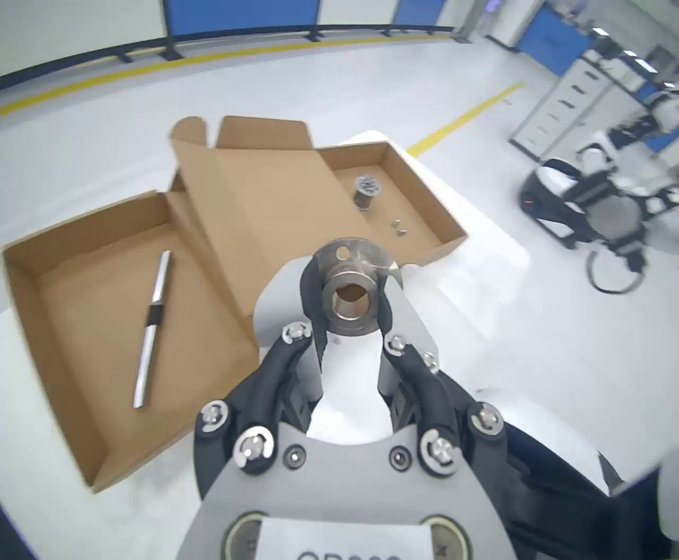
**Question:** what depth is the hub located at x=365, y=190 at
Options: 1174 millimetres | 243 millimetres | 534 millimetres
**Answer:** 534 millimetres

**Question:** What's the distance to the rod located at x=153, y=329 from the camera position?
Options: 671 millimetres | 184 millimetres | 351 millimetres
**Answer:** 351 millimetres

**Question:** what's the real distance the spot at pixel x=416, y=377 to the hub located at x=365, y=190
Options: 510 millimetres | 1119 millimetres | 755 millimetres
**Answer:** 510 millimetres

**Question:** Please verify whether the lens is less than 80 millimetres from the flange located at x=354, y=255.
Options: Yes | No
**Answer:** No

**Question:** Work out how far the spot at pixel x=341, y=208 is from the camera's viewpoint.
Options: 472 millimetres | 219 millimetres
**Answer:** 472 millimetres

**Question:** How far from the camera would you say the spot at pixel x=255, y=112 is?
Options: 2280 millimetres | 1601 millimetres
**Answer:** 1601 millimetres

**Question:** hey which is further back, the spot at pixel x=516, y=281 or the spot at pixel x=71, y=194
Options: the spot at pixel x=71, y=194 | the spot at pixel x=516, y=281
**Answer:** the spot at pixel x=71, y=194

